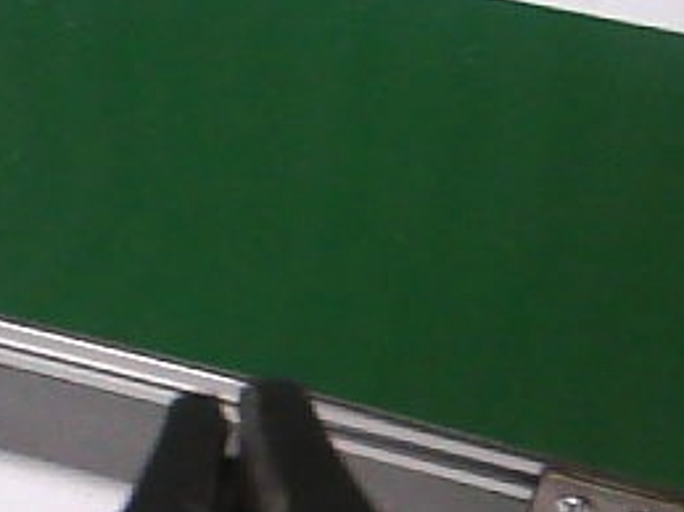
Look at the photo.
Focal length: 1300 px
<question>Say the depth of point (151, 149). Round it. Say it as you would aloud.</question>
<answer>thirty-five centimetres</answer>
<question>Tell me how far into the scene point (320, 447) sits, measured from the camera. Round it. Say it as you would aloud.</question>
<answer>ten centimetres</answer>
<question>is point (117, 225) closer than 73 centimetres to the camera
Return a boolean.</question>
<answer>true</answer>
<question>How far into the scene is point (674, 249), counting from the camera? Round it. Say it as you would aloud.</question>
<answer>thirty-four centimetres</answer>
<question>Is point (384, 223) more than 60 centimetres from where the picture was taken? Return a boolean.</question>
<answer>false</answer>
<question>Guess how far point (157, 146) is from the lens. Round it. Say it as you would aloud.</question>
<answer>thirty-five centimetres</answer>
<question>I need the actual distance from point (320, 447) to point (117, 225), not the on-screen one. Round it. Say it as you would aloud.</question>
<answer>twenty-four centimetres</answer>
